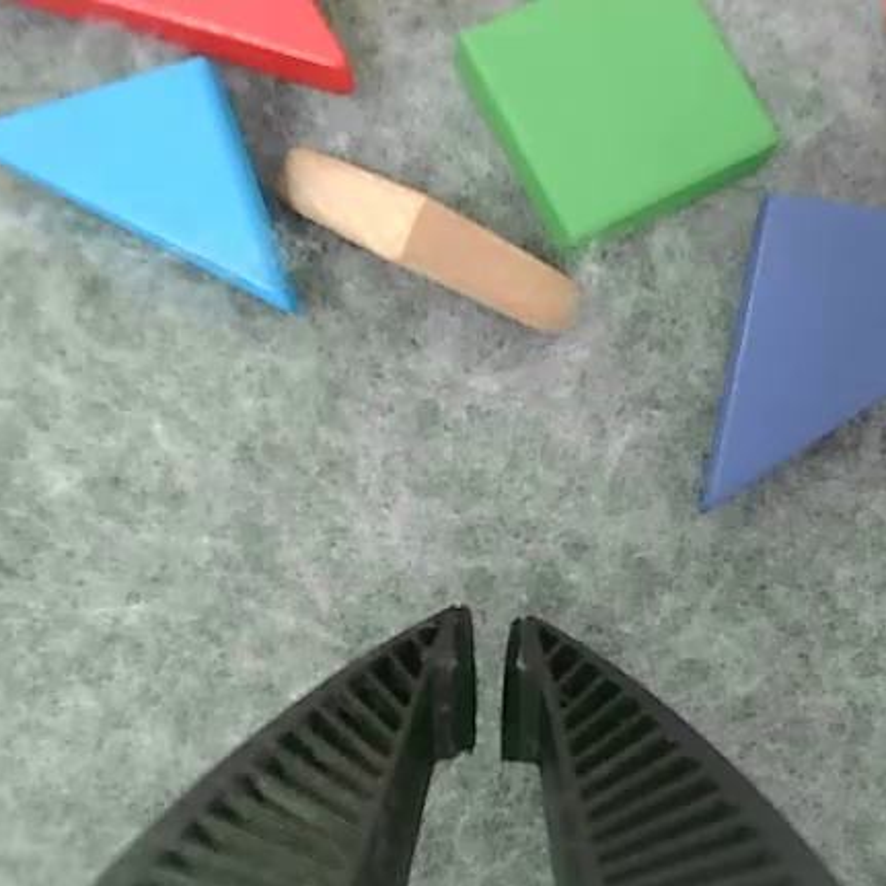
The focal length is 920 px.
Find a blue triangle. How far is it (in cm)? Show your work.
Position in the image: (144, 149)
Endpoints: (125, 225), (209, 63)
Span in pixels = sqrt((209 - 125)^2 + (225 - 63)^2) = 182 px
True span ≈ 2.5 cm
Distance from the camera = focal length * true span / span in pixels = 920 * 2.5 / 182 = 12.6 cm
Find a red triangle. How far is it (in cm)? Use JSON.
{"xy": [286, 40], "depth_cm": 12.9}
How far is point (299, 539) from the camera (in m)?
0.132
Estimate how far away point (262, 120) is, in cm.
13.6
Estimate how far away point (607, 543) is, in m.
0.137
